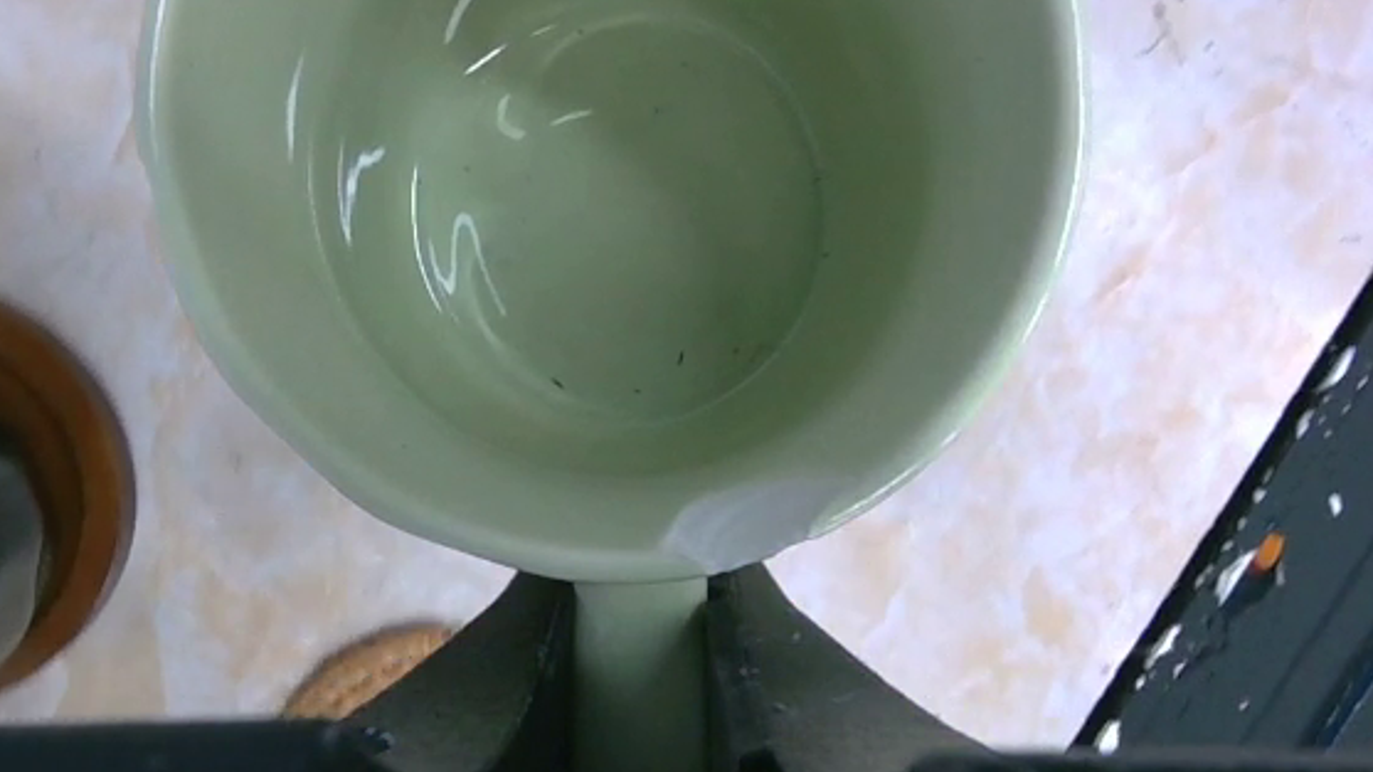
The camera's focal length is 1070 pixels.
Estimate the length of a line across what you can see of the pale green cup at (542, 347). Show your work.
Actual size: about 7.3 cm
Edges: (210, 347), (1011, 347)
Apparent size = 1011 - 210 = 801 px
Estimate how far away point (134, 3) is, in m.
0.256
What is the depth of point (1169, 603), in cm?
30.8
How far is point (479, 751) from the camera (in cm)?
7.0
